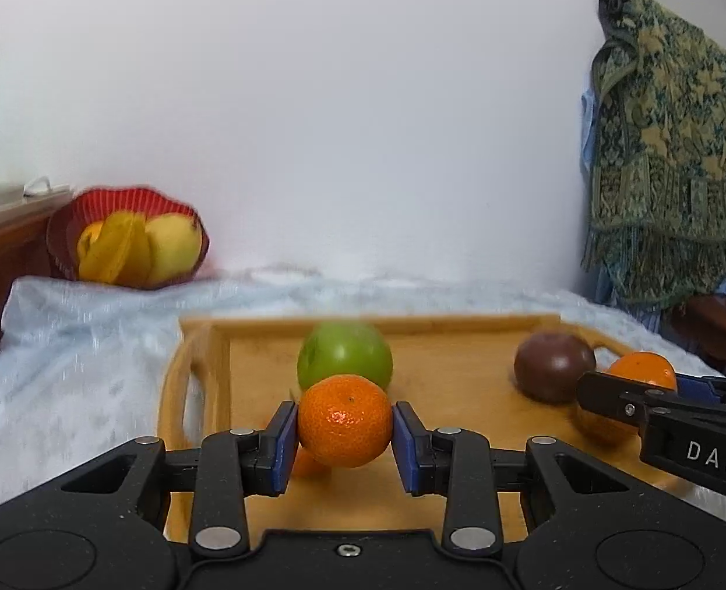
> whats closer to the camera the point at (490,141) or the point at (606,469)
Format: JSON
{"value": "point at (606,469)"}
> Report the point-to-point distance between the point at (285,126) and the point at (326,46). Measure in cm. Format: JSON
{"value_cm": 14.8}
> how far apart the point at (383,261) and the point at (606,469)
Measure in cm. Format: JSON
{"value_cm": 67.5}
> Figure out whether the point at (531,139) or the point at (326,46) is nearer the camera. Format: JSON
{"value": "point at (326,46)"}
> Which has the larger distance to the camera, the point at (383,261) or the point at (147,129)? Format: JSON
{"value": "point at (383,261)"}
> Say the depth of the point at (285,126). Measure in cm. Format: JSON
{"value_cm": 64.1}
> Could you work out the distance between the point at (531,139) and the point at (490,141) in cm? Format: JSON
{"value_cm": 9.1}
